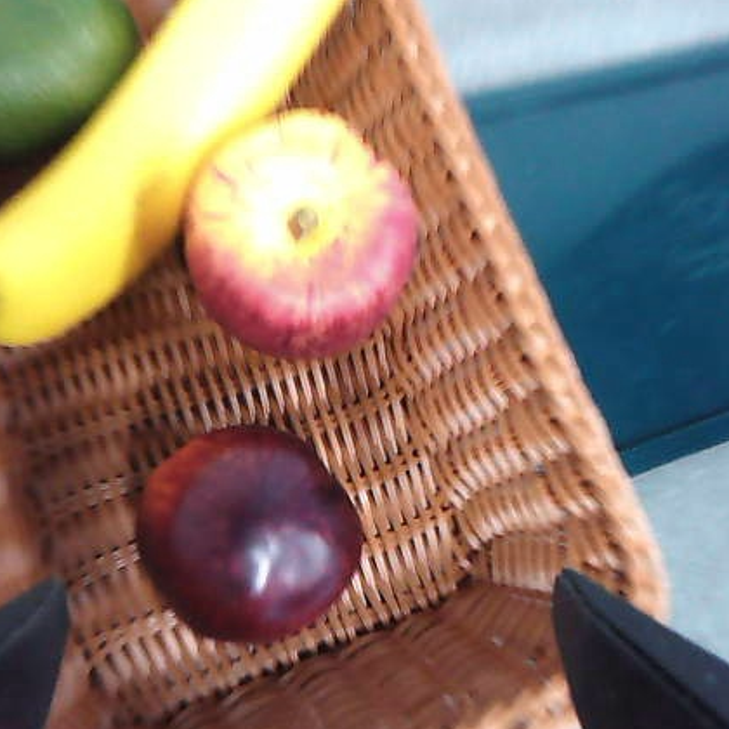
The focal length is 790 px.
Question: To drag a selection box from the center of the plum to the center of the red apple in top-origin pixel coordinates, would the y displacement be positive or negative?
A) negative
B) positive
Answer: A)

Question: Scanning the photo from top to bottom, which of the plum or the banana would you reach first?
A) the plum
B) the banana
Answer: B)

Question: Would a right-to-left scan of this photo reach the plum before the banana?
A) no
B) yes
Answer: B)

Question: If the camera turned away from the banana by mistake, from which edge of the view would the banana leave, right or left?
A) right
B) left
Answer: B)

